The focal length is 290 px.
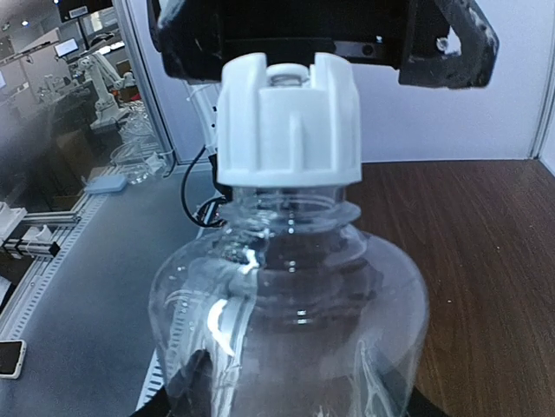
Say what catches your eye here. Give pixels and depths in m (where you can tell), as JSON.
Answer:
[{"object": "white cap", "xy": [289, 122], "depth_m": 0.060}, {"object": "bottle", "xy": [290, 321]}]

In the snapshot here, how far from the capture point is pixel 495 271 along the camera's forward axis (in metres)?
0.371

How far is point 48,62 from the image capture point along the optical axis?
2.422 meters

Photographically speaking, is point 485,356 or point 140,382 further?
point 140,382

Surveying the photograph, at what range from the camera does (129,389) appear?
12.30 inches

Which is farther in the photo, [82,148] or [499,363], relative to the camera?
[82,148]

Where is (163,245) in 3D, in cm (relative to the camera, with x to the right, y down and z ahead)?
(-22.5, 7.3, 52.7)

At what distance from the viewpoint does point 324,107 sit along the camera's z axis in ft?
0.198

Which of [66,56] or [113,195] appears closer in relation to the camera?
[113,195]

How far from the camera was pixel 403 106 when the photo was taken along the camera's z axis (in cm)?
58.8

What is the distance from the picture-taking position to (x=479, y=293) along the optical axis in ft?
1.154

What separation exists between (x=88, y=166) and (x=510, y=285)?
295.0cm

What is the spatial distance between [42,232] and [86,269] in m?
0.250

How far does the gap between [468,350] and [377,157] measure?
482 millimetres

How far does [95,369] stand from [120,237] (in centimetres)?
29.6

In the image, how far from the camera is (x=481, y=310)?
0.331 meters

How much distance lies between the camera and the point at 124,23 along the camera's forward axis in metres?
0.508

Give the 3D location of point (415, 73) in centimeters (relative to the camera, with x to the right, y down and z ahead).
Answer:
(5.5, -5.5, 10.4)
